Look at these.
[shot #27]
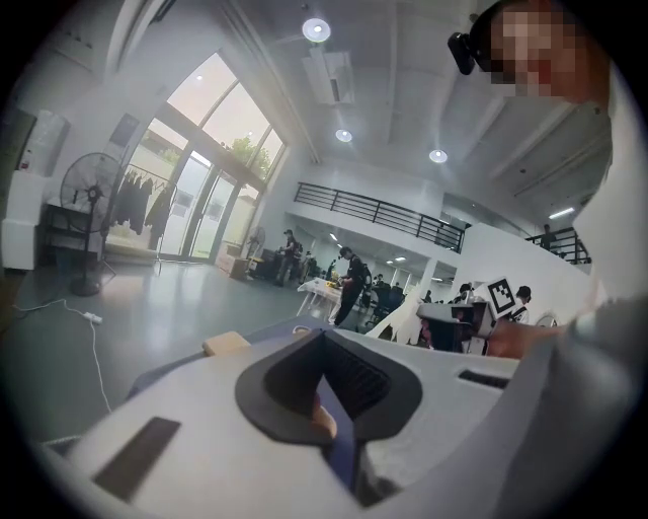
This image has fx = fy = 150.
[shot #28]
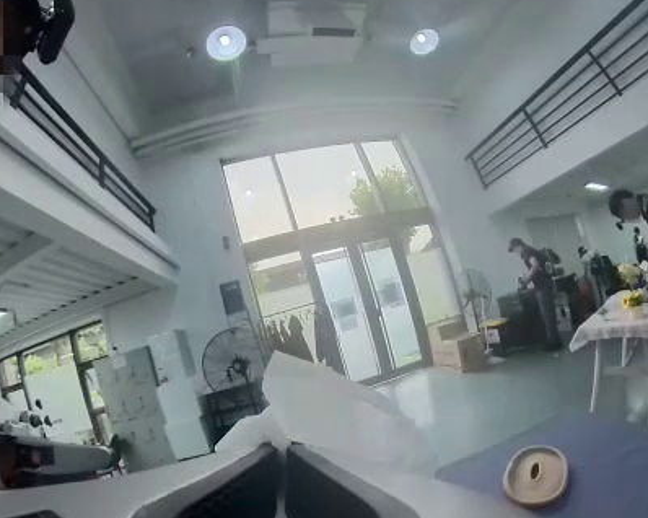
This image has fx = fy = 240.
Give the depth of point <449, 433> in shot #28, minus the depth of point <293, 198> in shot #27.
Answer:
-12.9ft
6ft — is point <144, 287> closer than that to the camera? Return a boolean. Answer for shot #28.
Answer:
false
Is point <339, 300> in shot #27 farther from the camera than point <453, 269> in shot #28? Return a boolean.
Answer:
false
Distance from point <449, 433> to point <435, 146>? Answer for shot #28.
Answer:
17.3ft
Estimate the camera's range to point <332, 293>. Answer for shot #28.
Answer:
13.0ft
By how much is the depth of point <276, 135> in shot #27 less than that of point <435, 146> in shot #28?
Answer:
3.4ft
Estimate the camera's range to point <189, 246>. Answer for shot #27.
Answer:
9.6ft
